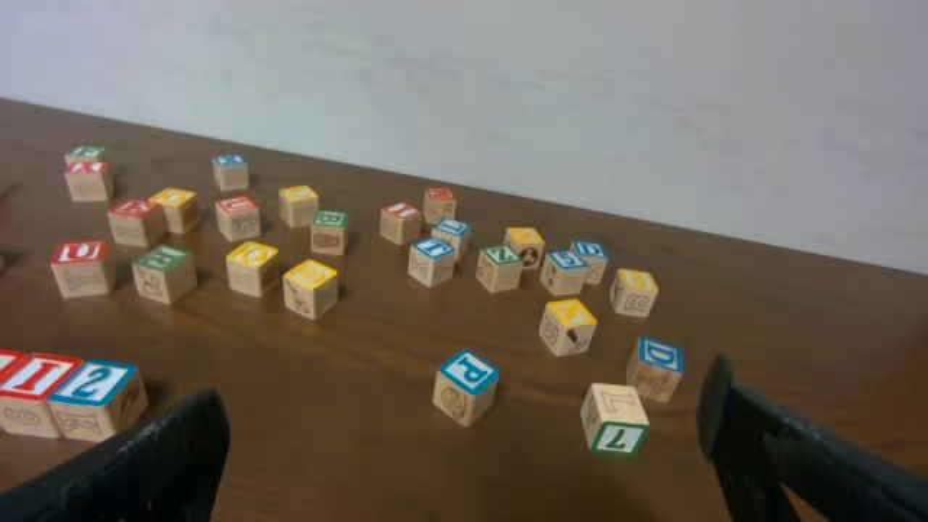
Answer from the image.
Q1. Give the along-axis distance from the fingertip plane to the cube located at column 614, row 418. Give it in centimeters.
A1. 14.4cm

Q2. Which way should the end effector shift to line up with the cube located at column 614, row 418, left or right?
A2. Right

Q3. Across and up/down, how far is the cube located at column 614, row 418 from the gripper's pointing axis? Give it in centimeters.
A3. Right by 9.2cm and down by 13.2cm

